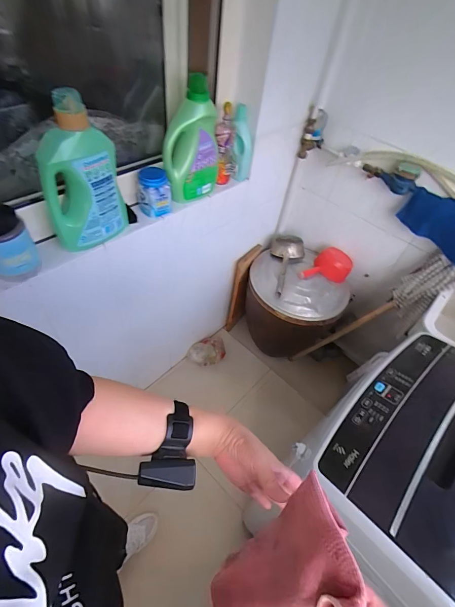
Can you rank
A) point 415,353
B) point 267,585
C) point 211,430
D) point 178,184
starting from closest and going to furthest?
point 267,585 → point 211,430 → point 415,353 → point 178,184

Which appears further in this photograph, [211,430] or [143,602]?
[143,602]

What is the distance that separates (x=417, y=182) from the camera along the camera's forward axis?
1038 mm

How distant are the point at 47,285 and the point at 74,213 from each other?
16.87 inches

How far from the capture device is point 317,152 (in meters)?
1.262

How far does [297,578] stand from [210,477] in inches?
42.70

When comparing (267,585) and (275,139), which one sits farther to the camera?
(275,139)

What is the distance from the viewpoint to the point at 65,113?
569 mm

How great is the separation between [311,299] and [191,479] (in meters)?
1.039

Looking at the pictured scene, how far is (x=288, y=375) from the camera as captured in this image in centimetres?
172.0

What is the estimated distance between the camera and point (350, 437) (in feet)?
1.969

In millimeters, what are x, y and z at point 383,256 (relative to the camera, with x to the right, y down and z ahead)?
(667, -201, 1319)

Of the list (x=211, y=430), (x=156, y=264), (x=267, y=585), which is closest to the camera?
(x=267, y=585)

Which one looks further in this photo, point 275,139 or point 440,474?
point 275,139

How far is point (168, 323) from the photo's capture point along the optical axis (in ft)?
4.878

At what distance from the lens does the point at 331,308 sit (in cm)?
129.1

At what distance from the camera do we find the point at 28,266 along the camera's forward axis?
674 mm

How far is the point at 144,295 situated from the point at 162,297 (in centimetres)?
10.0

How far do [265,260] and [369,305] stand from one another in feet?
1.752

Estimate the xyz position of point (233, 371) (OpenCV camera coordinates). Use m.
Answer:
(0.031, 0.360, 1.638)

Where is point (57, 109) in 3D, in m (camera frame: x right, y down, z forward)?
(-0.311, -0.355, 0.562)

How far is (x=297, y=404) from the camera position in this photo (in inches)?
60.58
